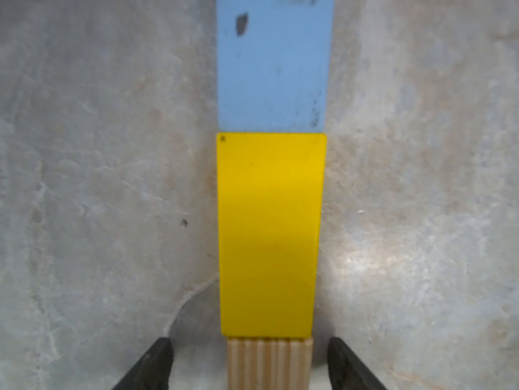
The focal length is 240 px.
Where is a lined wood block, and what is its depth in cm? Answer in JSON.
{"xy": [268, 365], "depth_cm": 8.1}
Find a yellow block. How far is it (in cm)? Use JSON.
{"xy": [270, 166], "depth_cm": 6.5}
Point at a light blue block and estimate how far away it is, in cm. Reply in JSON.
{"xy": [272, 62], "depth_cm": 6.0}
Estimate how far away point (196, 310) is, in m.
0.093
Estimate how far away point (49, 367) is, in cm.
10.1
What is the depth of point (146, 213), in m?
0.085
